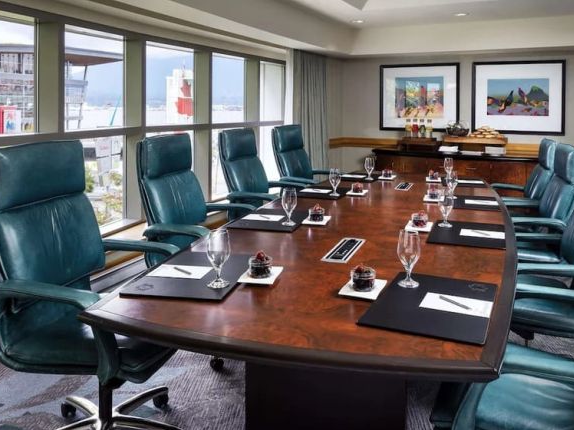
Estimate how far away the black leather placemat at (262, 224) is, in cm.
230.1
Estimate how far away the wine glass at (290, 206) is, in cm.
232.2
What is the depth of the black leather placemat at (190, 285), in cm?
147.9
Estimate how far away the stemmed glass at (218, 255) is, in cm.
150.2
